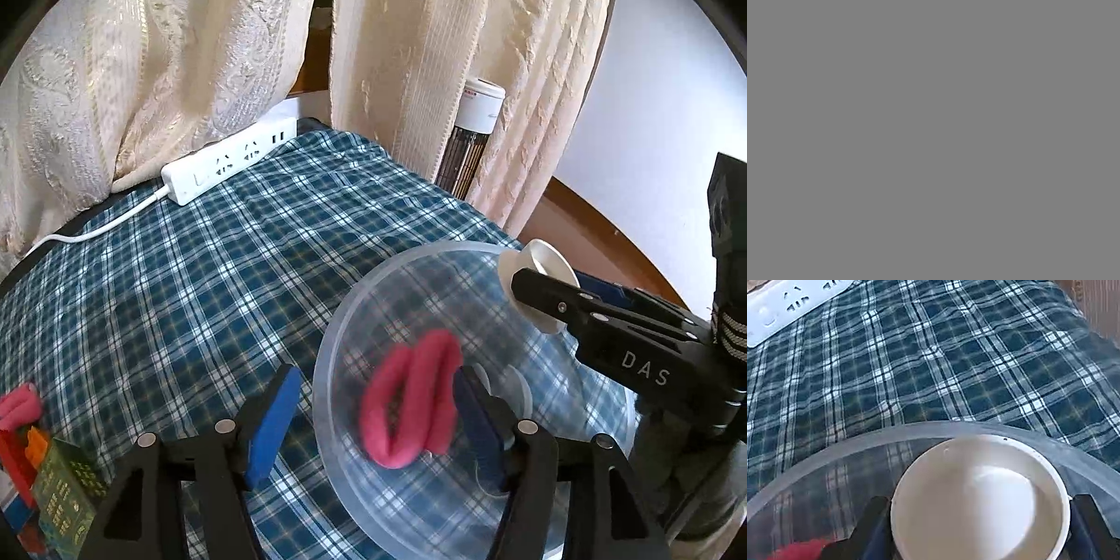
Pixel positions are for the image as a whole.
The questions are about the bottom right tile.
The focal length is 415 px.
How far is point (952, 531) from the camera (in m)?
0.11
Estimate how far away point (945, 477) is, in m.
0.12
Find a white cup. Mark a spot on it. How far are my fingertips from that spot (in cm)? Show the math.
Where the fingertips would meet: at (987, 511), depth ≈ 12.9 cm
White cup: at (978, 516), depth ≈ 11.1 cm
Forward = object depth - fingertip depth = 11.1 - 12.9 = -1.8 cm
Right of the fingertips ≈ -0.3 cm
Down from the fingertips ≈ -0.4 cm
Straight-line distance = sqrt(forward^2 + right^2 + down^2) = sqrt((-1.8)^2 + (-0.3)^2 + (-0.4)^2) = 1.9 cm
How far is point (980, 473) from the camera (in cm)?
11.8
